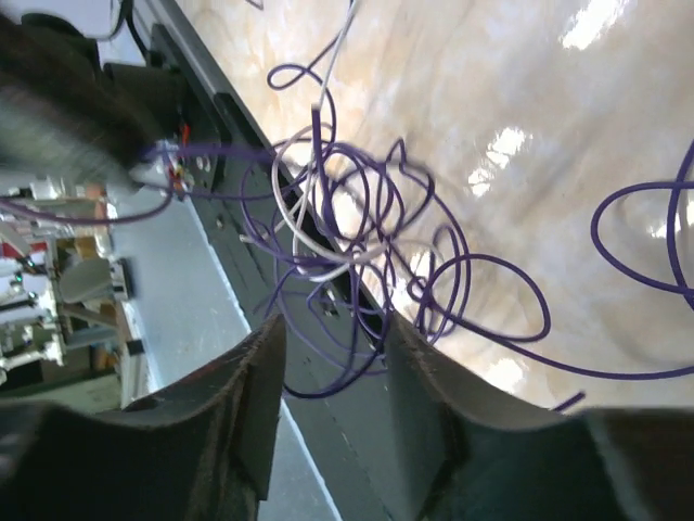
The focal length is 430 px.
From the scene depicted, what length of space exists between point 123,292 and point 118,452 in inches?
30.89

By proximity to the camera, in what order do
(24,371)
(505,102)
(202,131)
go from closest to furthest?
(505,102)
(202,131)
(24,371)

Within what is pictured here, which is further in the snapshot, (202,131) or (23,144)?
(202,131)

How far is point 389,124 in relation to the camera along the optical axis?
7.81 inches

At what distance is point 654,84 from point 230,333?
0.35 metres

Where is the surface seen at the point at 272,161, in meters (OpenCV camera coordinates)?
(-0.051, -0.071, 0.293)

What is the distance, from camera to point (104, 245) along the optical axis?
796mm

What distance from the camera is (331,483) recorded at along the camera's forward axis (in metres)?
0.28

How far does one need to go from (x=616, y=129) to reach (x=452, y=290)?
3.35 inches

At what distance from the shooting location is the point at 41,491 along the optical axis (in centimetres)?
3.1

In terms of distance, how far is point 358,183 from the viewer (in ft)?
0.73

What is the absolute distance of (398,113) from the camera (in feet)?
0.63

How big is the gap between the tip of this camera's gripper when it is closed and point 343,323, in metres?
0.10

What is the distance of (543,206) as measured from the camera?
0.480ft

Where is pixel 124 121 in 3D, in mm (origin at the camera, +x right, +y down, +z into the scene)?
(-43, -27, 81)

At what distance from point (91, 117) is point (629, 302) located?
148mm

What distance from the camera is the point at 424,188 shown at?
0.616 ft

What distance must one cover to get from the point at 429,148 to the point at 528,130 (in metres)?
0.04

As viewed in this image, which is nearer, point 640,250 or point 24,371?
point 640,250

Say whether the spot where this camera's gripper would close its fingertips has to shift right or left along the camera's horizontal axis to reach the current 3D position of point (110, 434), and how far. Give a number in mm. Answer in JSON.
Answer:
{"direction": "left", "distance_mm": 18}

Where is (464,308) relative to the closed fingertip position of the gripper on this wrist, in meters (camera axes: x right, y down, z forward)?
(0.054, -0.001, 0.031)

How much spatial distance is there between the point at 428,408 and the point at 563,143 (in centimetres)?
10.6

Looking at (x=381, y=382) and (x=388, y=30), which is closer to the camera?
(x=388, y=30)

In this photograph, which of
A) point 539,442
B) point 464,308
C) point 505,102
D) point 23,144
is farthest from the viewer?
point 464,308

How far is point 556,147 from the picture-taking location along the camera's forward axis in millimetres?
140

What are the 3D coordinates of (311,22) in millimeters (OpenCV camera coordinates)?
(-20, -134, 234)

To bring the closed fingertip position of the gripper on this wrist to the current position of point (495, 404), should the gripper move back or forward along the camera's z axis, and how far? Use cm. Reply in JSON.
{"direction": "back", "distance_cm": 7.5}
